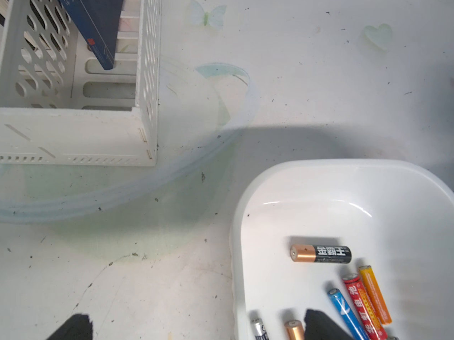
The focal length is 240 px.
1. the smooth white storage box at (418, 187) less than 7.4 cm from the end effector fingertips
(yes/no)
no
